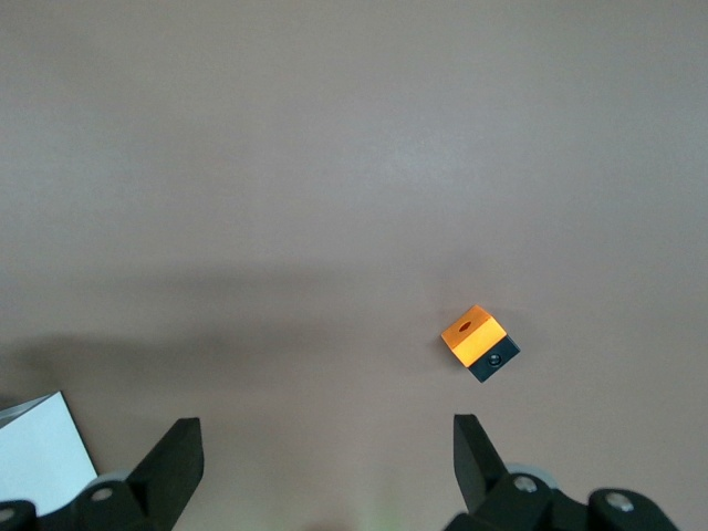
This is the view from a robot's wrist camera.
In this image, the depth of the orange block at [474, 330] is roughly 0.582 meters.
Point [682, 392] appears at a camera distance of 0.668 meters.
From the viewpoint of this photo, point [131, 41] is 0.582 meters away.
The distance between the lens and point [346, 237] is 0.626 meters.
